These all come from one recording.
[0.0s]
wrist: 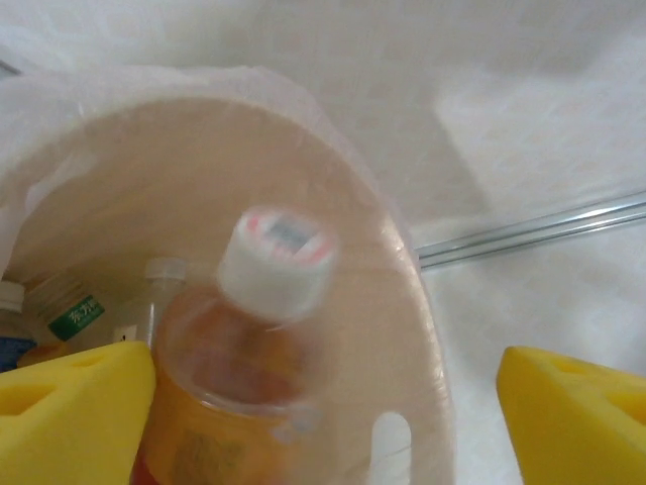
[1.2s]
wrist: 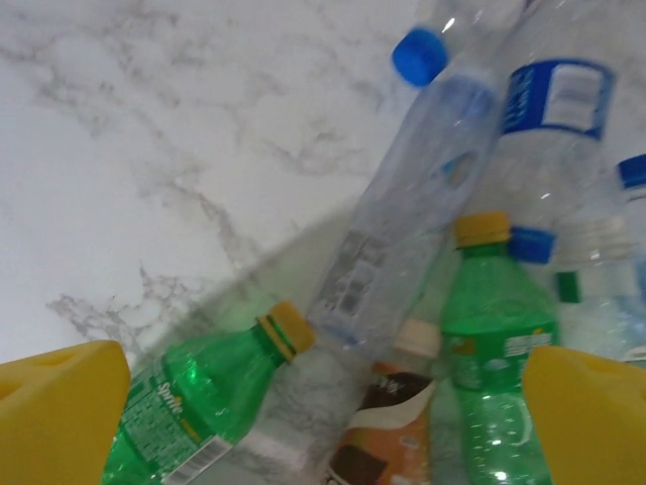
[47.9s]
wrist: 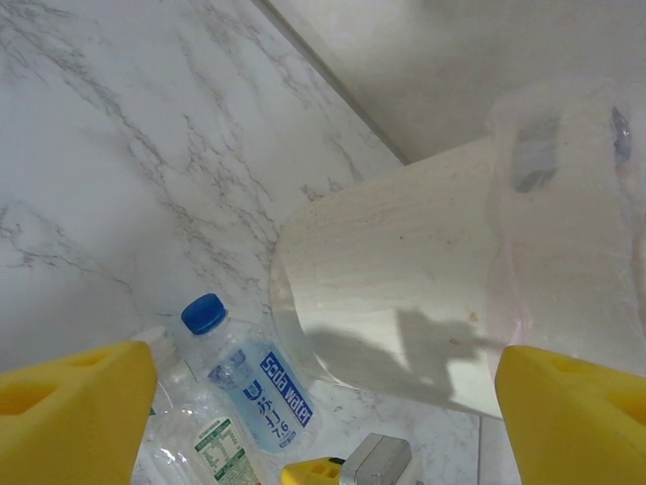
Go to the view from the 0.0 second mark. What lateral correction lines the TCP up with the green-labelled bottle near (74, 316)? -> 8.1 inches left.
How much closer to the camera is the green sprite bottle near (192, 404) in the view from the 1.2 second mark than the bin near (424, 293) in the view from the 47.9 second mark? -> 3.7 inches.
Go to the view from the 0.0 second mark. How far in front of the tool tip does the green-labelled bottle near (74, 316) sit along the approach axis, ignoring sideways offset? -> 6.9 inches.
